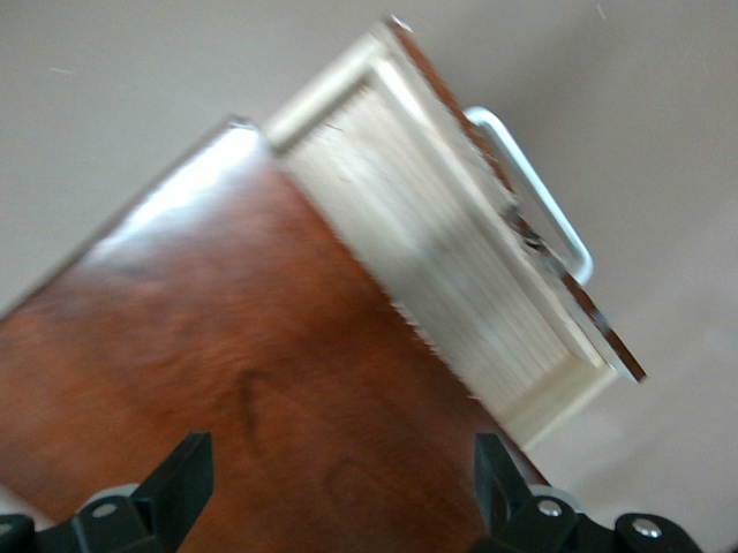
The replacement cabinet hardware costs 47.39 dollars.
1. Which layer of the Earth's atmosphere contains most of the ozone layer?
The stratosphere
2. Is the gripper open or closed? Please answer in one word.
Open
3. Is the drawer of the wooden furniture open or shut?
Pulled open
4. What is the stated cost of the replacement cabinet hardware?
The replacement cabinet hardware costs 47.39 dollars.
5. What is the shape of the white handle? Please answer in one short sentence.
The handle is a long, straight bar with rounded bends at its ends.
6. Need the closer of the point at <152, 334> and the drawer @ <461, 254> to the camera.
the point at <152, 334>
